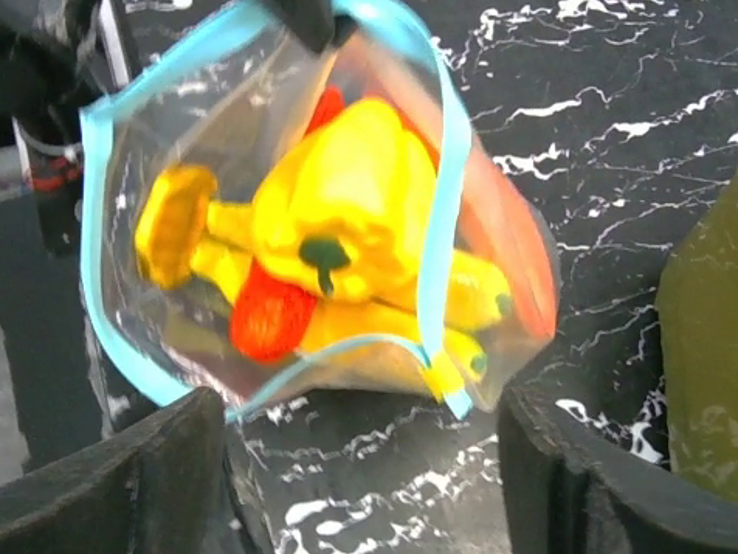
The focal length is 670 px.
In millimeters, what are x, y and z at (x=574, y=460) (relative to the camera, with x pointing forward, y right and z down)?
(94, 29, 26)

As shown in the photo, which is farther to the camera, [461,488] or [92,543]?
[461,488]

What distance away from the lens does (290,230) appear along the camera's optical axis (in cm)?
26.4

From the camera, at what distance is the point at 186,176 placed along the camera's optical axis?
0.27 metres

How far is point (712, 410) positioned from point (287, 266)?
234mm

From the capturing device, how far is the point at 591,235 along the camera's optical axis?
481mm

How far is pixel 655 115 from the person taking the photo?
0.52 metres

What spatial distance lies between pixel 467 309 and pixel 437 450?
18.3 centimetres

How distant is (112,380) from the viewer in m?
0.43

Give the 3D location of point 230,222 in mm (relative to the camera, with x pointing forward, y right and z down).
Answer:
(283, -57, -22)

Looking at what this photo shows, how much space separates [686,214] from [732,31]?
0.18m

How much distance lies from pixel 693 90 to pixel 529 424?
0.51 meters

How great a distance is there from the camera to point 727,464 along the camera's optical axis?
317 millimetres

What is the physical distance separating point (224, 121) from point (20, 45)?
20.1 cm

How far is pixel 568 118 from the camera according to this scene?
51.9 cm

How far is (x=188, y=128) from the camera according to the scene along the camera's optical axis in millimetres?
252

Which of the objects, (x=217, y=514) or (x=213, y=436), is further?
(x=217, y=514)

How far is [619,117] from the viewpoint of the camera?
0.52m

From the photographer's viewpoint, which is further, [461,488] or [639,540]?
[461,488]

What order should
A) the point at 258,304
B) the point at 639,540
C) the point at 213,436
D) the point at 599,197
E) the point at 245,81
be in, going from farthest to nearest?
the point at 599,197, the point at 258,304, the point at 245,81, the point at 213,436, the point at 639,540

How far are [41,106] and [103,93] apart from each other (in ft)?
0.18

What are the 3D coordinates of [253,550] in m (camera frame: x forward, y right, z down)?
(0.397, -0.069, 0.164)

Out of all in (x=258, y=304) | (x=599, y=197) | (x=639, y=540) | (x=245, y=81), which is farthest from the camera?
(x=599, y=197)
